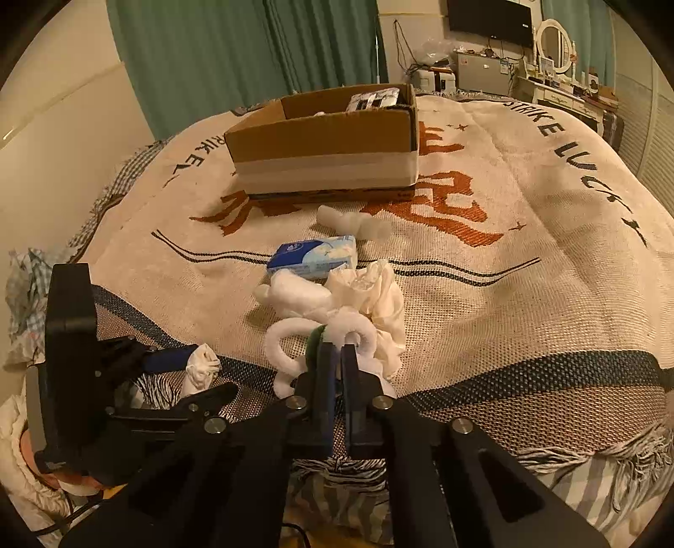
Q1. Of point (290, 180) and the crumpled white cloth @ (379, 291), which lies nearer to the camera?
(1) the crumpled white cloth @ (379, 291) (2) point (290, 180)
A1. 1

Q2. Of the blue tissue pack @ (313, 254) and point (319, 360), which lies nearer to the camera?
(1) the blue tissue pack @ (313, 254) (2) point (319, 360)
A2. 2

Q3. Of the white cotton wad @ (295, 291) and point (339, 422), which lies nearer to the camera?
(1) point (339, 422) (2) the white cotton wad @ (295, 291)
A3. 1

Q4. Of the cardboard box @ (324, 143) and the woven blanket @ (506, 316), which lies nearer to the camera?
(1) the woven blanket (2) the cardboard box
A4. 1

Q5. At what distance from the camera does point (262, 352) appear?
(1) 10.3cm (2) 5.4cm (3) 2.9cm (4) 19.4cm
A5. 4

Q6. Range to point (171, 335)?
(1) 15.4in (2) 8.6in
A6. 2

